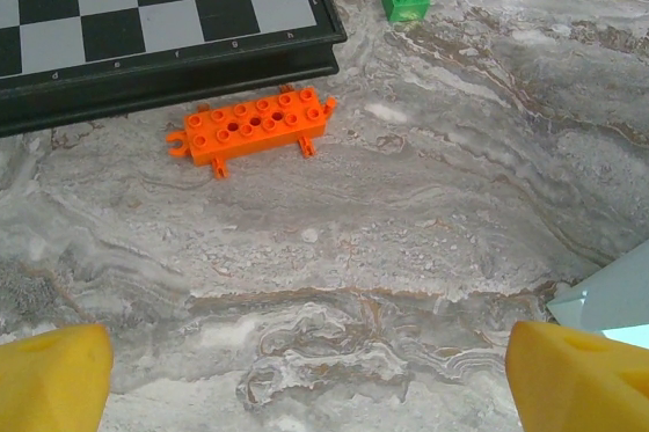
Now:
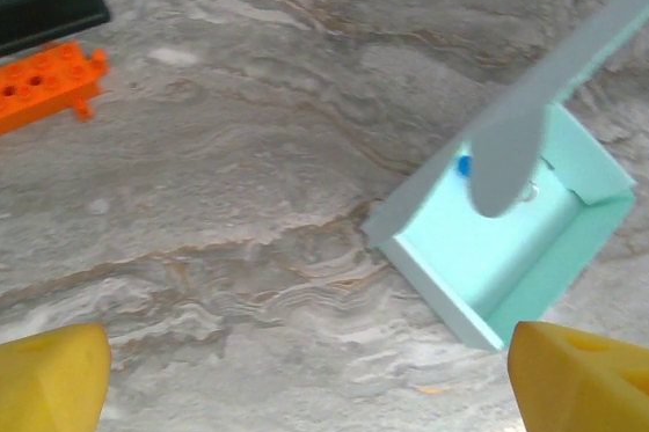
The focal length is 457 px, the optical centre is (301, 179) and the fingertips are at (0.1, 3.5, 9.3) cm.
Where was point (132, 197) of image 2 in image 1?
[339, 233]
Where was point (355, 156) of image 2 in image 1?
[545, 235]
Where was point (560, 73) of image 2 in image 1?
out of view
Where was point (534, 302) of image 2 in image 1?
out of view
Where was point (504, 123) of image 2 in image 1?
out of view
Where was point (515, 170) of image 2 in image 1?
out of view
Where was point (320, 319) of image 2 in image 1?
[499, 387]
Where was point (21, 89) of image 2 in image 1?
[266, 122]
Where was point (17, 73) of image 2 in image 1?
[265, 108]
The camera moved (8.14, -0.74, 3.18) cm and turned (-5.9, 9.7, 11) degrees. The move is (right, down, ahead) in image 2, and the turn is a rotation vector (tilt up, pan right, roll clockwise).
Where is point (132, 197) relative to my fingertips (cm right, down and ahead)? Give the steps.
Match in image 1: (339, 233)
Lens distortion: small
Without the rotation = (339, 233) rotated by (5.9, -9.7, -11) degrees = (267, 185)
Disparity in x = 267 - 132 = 135 px
Pixels from centre = 267 - 301 = -34 px
Depth = (focal length · move right - pixels from centre · move ahead) / disparity = (457 · 8.14 - (-34) · 3.18) / 135 = (3719.98 - (-108.12)) / 135 = 3828.1 / 135 = 28.4 cm
Right of the camera = (x - centre x) · depth / focal length = (132 - 301) · 28.4 / 457 = -10.5 cm
Down from the camera = (y - centre y) · depth / focal length = (197 - 179) · 28.4 / 457 = 1.1 cm
Offset = (right, down, depth) - fingertips = (-10.5, 1.1, 28.4) - (0.1, 3.5, 9.3) = (-10.6, -2.4, 19.1) cm
Would closing now pinch that exact spot? no
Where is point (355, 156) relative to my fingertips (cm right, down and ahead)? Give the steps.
Match in image 1: (545, 235)
Lens distortion: small
Without the rotation = (545, 235) rotated by (5.9, -9.7, -11) degrees = (454, 149)
Disparity in x = 454 - 355 = 99 px
Pixels from centre = 454 - 301 = 153 px
Depth = (focal length · move right - pixels from centre · move ahead) / disparity = (457 · 8.14 - 153 · 3.18) / 99 = (3719.98 - 486.54) / 99 = 3233.44 / 99 = 32.7 cm
Right of the camera = (x - centre x) · depth / focal length = (355 - 301) · 32.7 / 457 = 3.9 cm
Down from the camera = (y - centre y) · depth / focal length = (156 - 179) · 32.7 / 457 = -1.6 cm
Offset = (right, down, depth) - fingertips = (3.9, -1.6, 32.7) - (0.1, 3.5, 9.3) = (3.8, -5.1, 23.4) cm
Would closing now pinch that exact spot? no
